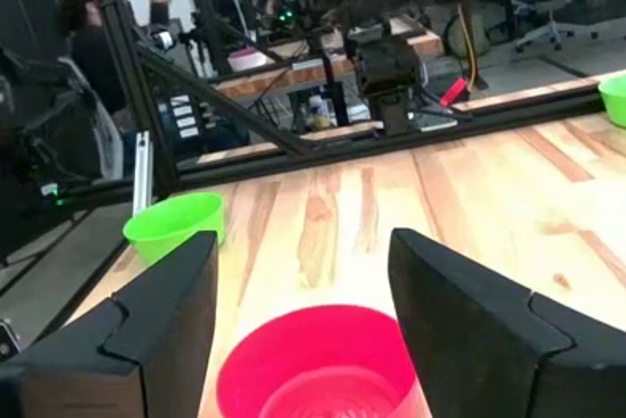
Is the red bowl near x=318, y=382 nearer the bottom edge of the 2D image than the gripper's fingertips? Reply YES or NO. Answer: YES
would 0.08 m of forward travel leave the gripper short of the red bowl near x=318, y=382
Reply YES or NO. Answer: YES
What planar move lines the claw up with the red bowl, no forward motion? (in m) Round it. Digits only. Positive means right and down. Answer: [0.02, 0.20]
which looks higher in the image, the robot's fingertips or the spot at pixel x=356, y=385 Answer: the robot's fingertips
